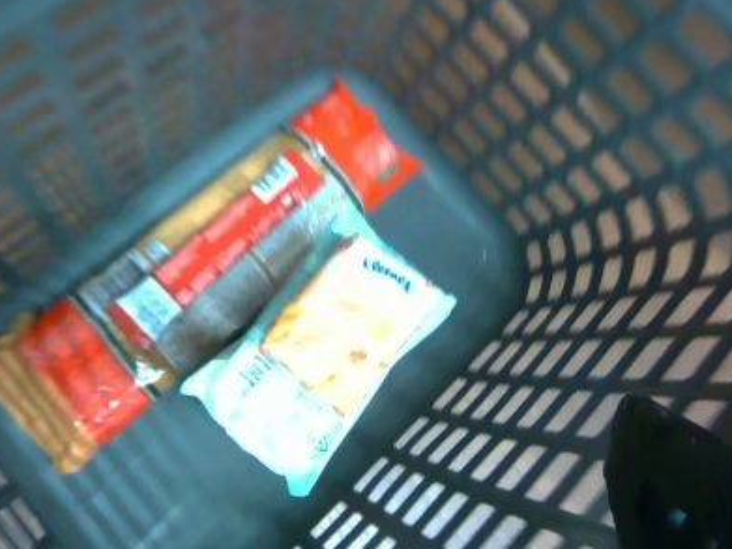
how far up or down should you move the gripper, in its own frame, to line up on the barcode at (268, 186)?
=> 8.6 cm down
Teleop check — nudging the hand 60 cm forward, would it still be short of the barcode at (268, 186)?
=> nope
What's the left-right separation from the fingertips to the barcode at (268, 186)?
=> 0.6 cm to the left
